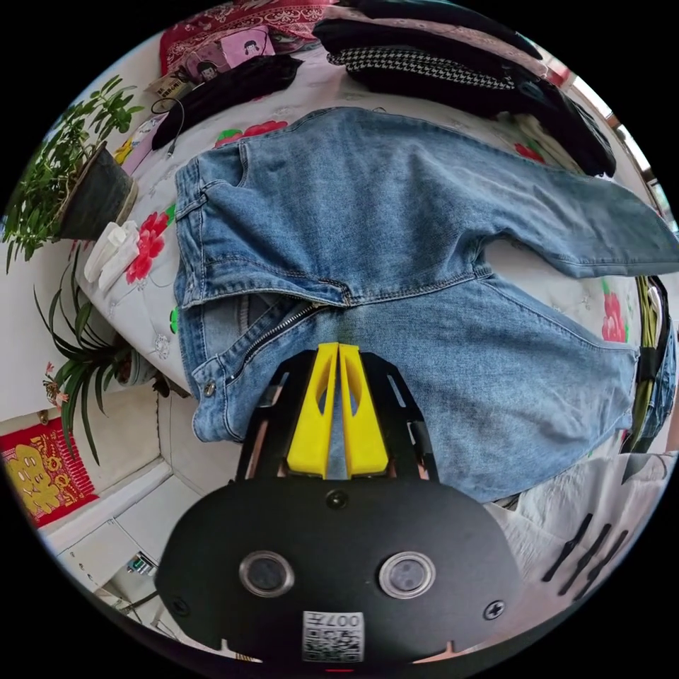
Query: Could you estimate how far point x=235, y=317 is from the camera?
Result: Around 175 millimeters
Query: Find the real distance, not the image one, between the blue jeans at x=396, y=212 and point x=361, y=273. Don't guess: give 'not visible' if it isn't shown.
Result: Around 62 millimeters
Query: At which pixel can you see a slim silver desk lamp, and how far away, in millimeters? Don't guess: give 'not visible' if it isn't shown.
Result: not visible
Query: Estimate how far from the lens point x=271, y=343 is.
Result: Around 154 millimeters
